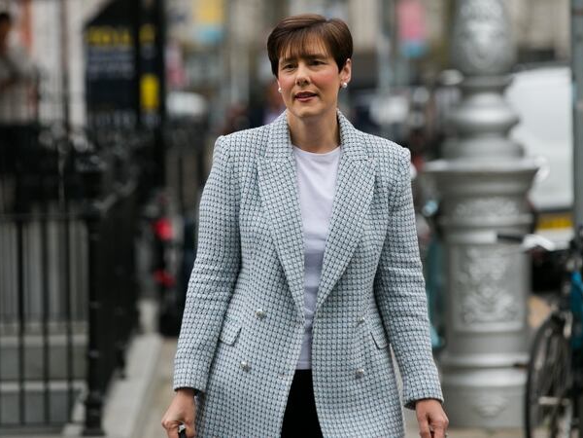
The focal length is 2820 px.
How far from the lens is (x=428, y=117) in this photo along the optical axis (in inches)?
1772

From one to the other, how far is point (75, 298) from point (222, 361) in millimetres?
10246

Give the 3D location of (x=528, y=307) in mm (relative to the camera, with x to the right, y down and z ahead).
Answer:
(1280, 476, 15268)

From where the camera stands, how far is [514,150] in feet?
49.2

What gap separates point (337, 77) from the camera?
649cm

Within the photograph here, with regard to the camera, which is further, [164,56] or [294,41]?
[164,56]

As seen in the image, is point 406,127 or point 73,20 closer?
point 73,20

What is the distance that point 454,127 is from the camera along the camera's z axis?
50.3ft

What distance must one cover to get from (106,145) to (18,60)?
218 inches

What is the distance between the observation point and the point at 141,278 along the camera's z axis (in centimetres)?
2387

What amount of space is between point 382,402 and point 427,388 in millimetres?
116

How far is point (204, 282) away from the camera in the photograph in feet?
21.5

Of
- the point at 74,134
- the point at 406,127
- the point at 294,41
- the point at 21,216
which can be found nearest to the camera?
the point at 294,41

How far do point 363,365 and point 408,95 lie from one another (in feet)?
231

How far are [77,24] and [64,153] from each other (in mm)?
16937

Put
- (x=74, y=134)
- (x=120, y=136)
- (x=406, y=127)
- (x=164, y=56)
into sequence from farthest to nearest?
(x=406, y=127)
(x=164, y=56)
(x=120, y=136)
(x=74, y=134)

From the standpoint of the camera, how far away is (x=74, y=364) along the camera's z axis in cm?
1503

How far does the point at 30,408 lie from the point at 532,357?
9.22 feet

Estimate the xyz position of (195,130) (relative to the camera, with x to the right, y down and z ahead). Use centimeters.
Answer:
(-108, -99, 3195)

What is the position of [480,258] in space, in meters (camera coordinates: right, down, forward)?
(0.99, 0.21, 14.80)

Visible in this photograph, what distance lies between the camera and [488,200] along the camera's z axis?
583 inches

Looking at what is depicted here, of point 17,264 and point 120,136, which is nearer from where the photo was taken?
point 17,264

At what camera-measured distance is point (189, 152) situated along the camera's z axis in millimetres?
26760
